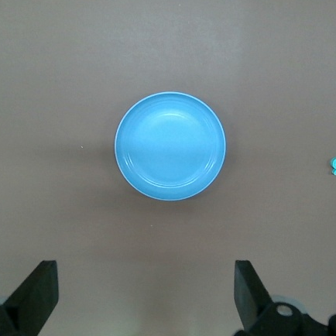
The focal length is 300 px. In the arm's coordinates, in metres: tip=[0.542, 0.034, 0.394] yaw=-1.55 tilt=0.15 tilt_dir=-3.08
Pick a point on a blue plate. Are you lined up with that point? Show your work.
Blue plate: pixel (170, 146)
Spot straight below the gripper: (158, 135)
Error right in the image ≈ 0.023 m
Error up in the image ≈ -0.020 m
Image right, in the arm's axes = (cos(yaw), sin(yaw)) = (cos(-1.55), sin(-1.55)) = (0.021, -1.000)
Image up, in the arm's axes = (-sin(yaw), cos(yaw)) = (1.000, 0.021)
Move = error right · image right + error up · image up = 0.023 · (0.021, -1.000) + (-0.020) · (1.000, 0.021) = (-0.020, -0.023) m
New position = tip + move = (0.542, 0.034) + (-0.020, -0.023) = (0.522, 0.011) m
Distance to move = √((-0.020)² + (-0.023)²) = 0.030 m
Lined up (within 0.02 m)? 0.030 ≥ 0.02, so no
